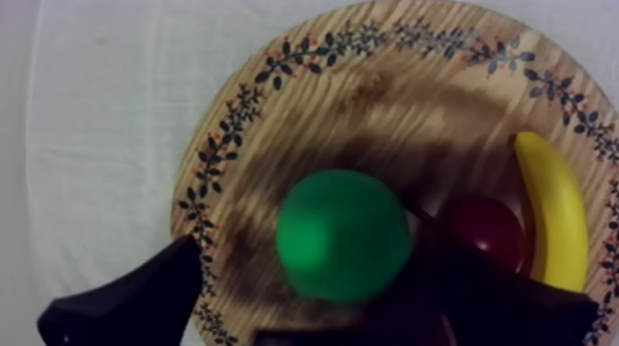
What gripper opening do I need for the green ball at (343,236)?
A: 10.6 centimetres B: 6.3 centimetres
B
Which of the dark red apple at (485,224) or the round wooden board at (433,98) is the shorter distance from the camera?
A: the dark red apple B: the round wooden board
A
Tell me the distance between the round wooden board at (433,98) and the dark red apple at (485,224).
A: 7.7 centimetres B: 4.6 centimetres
A
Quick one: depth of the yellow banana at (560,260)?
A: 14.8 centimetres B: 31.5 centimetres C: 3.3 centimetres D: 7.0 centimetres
A
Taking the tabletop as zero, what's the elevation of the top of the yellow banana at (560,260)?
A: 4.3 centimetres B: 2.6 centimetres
A
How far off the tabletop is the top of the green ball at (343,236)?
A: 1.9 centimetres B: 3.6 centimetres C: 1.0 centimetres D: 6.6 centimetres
D
